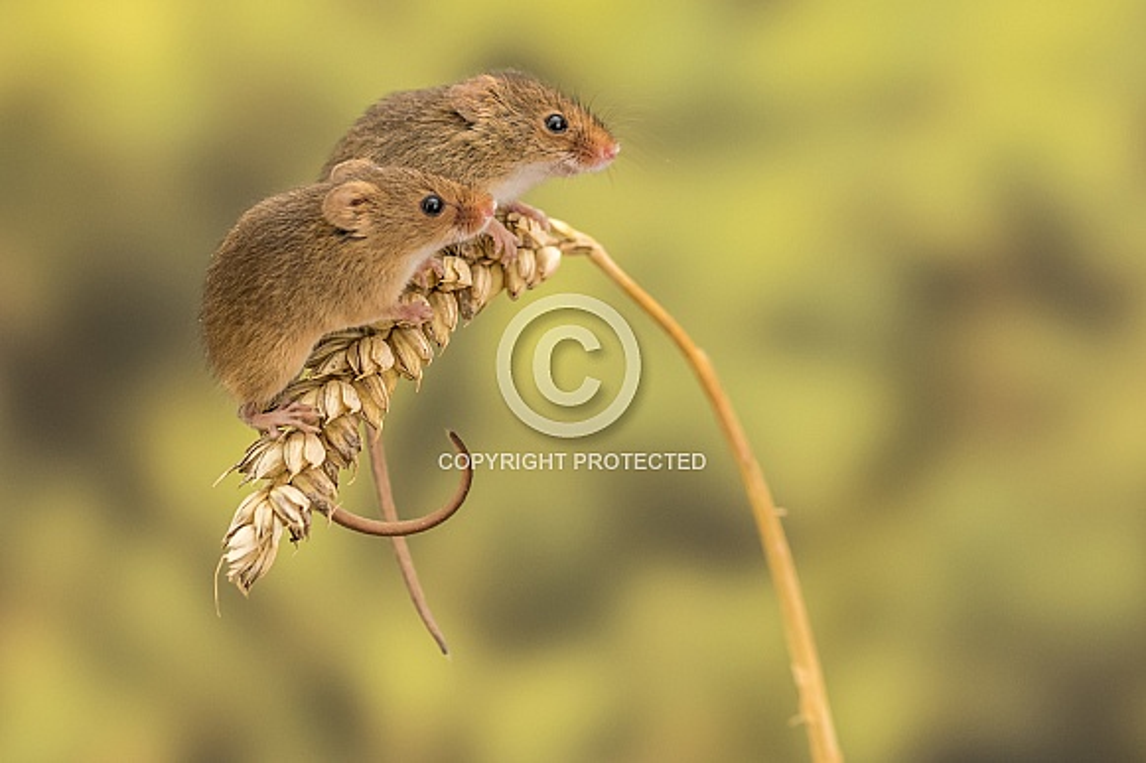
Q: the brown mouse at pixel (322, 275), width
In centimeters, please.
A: 2.4 cm
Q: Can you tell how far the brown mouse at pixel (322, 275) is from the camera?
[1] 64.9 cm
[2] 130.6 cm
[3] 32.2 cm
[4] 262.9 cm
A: [3]
